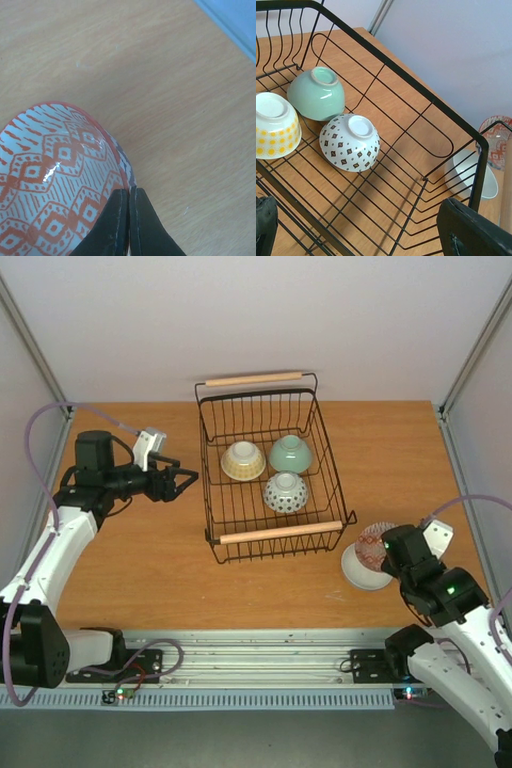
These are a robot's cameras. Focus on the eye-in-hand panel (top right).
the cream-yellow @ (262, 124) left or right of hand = left
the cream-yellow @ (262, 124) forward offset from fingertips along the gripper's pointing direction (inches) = 8
